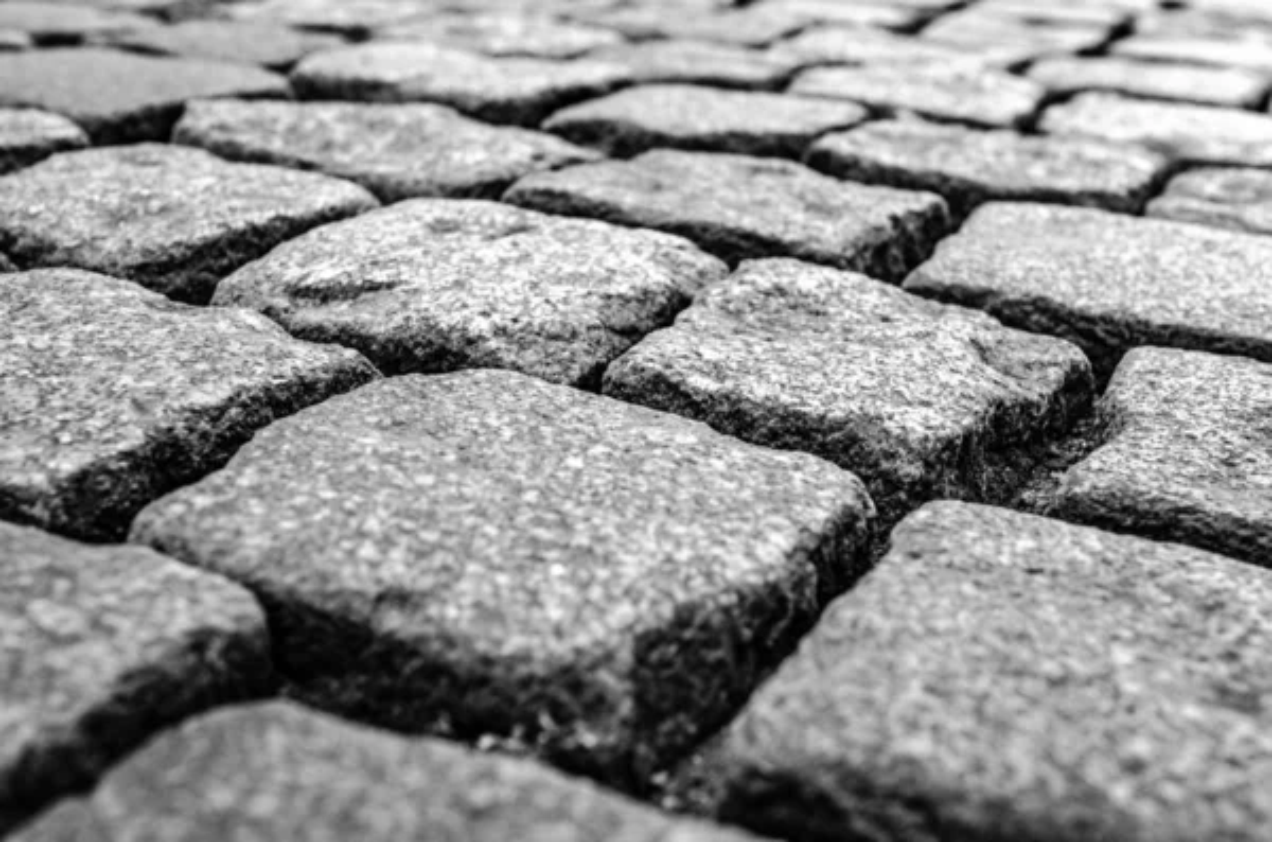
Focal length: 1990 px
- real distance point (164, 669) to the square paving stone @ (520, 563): 6.2 cm.
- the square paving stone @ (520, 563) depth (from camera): 33.3 cm.
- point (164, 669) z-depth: 30.2 cm.
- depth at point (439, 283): 44.4 cm.
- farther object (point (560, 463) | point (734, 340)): Point (734, 340).
